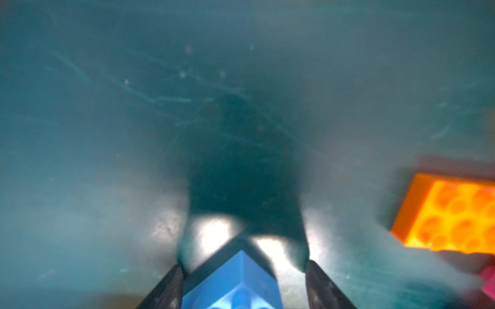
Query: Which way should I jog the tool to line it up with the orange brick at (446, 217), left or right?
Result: Right, as far as I can tell.
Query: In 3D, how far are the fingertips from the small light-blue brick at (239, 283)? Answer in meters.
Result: About 0.018 meters straight-line.
